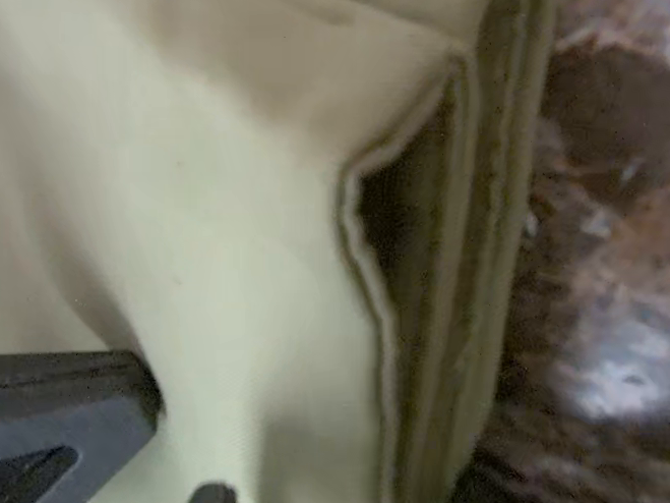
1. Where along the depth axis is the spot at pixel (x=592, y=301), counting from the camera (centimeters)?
~8.2 cm.
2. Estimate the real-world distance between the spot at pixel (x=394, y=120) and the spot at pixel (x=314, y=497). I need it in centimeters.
~5.7 cm.
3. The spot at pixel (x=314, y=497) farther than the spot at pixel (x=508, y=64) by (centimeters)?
~3.1 cm.
